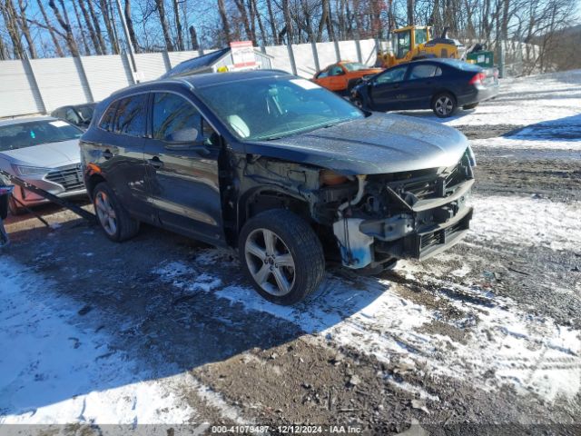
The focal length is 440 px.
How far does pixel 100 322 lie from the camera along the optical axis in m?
3.70

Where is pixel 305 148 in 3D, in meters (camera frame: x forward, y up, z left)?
(3.25, 0.52, -0.11)

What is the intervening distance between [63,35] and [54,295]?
132 feet

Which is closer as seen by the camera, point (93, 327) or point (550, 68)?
point (93, 327)

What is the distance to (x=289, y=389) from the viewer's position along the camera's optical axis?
270 cm

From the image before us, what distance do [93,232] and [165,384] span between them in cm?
405

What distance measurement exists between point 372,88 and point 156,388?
40.2 feet

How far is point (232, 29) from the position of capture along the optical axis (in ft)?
136

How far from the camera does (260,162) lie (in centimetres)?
353

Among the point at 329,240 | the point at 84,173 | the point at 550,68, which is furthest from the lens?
the point at 550,68

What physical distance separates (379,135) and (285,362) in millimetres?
1899

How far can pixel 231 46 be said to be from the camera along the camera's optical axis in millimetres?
16219

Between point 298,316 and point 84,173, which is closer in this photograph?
point 298,316

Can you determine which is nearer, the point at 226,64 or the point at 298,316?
the point at 298,316

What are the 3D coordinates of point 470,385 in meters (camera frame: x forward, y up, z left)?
(2.55, -0.98, -1.05)

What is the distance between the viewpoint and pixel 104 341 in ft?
11.2

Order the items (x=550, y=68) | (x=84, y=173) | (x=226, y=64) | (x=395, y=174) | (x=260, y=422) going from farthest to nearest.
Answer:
(x=550, y=68) → (x=226, y=64) → (x=84, y=173) → (x=395, y=174) → (x=260, y=422)

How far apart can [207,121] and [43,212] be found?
17.3 ft

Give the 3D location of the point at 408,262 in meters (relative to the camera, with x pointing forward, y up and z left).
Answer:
(4.05, -0.42, -1.10)

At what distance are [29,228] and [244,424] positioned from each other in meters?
5.85

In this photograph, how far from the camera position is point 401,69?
12.7 m

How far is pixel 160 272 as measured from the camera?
15.0ft

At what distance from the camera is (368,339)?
3047 mm
